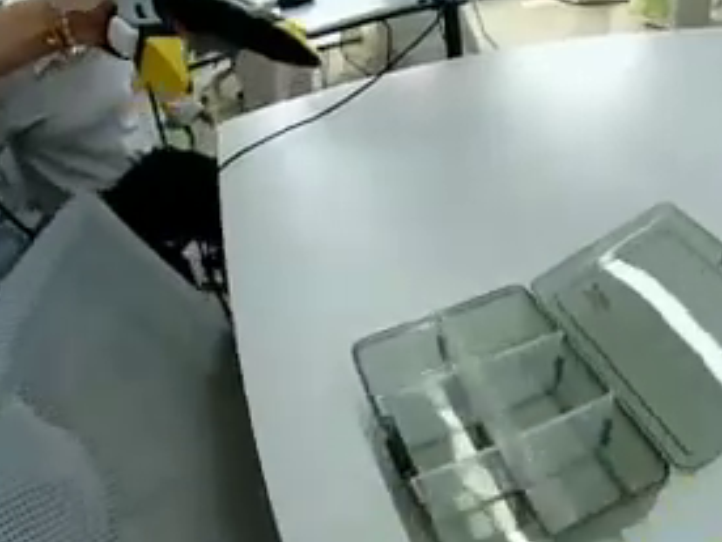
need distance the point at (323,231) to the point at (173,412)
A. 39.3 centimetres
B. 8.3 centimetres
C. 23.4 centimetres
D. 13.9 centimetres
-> C
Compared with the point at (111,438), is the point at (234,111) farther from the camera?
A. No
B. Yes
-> B
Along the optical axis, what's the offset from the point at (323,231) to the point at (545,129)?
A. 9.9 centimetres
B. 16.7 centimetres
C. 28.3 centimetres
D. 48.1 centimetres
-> A
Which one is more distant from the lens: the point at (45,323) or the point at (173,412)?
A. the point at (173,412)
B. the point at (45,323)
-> A
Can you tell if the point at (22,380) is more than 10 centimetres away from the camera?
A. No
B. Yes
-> B
